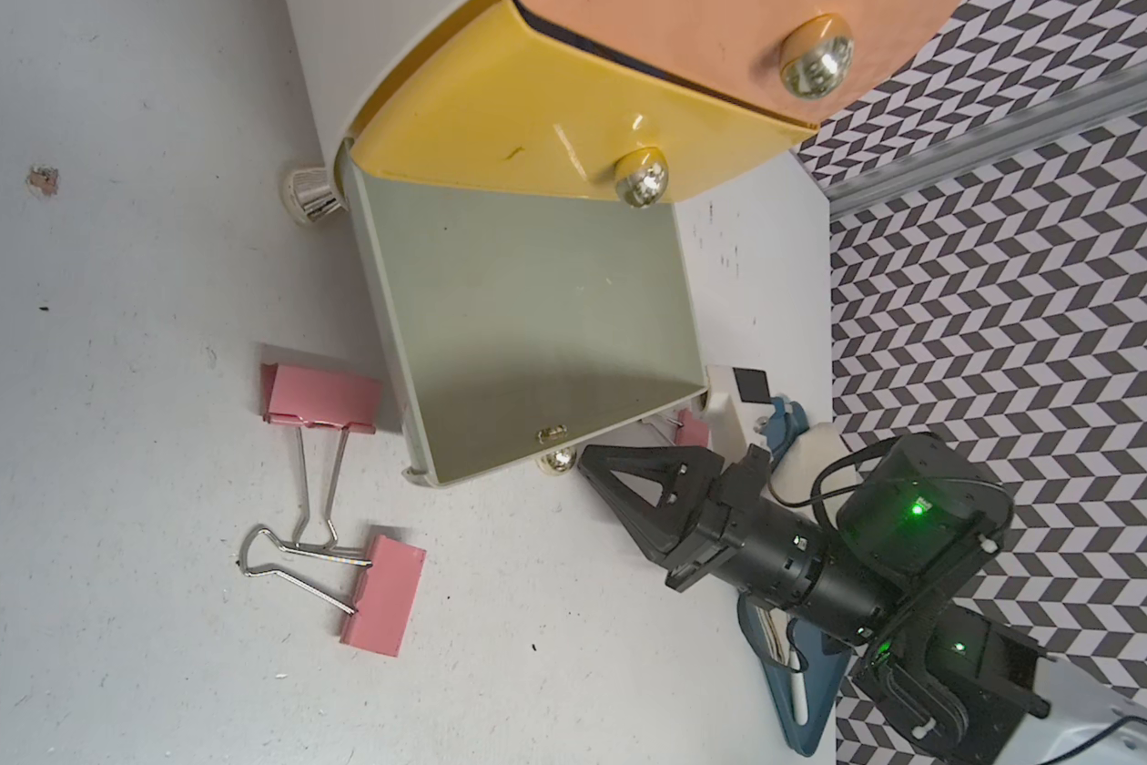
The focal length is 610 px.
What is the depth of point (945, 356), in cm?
75.5
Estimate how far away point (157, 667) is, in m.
0.245
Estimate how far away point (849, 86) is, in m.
0.250
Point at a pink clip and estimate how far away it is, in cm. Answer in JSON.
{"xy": [306, 396], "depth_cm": 28.3}
